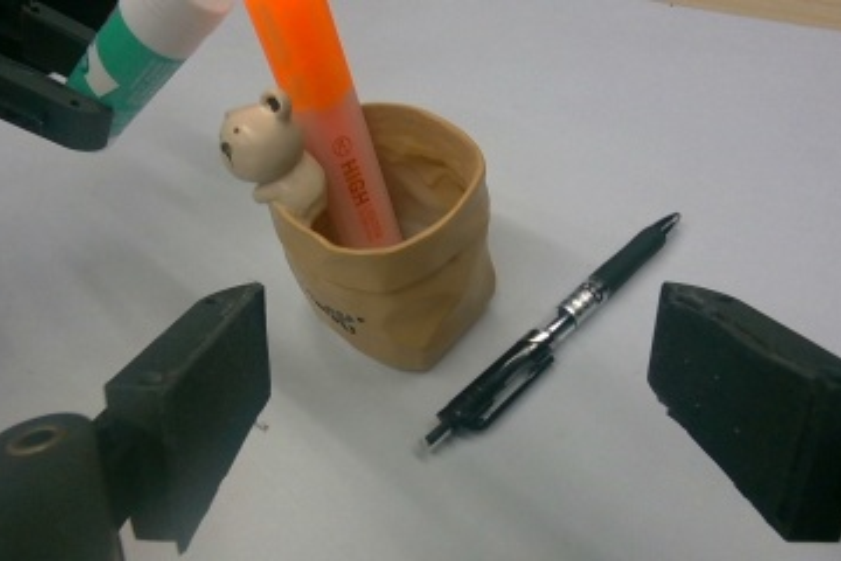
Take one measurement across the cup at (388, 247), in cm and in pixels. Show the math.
Real size ≈ 8.2 cm
Edges: (324, 317), (478, 151)
Size in pixels = sqrt((478 - 324)^2 + (317 - 151)^2) = 226 px
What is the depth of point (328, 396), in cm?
20.5
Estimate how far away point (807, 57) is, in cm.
28.1
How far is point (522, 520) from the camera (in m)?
0.17
